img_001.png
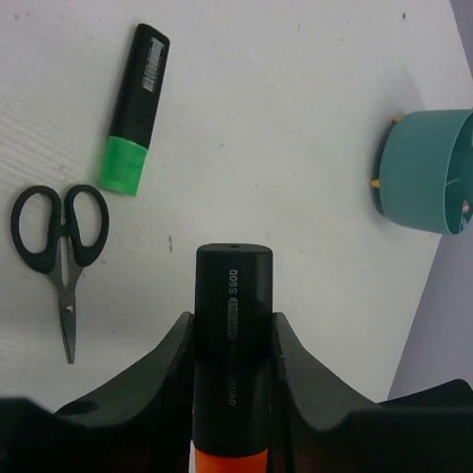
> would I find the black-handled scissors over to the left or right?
left
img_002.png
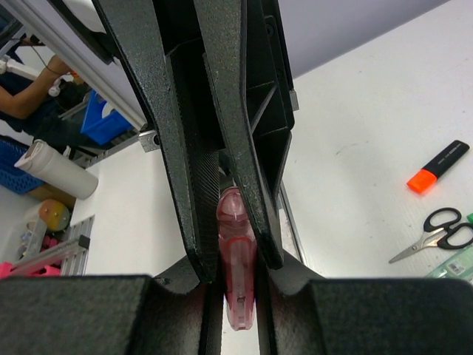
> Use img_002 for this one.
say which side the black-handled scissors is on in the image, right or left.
right
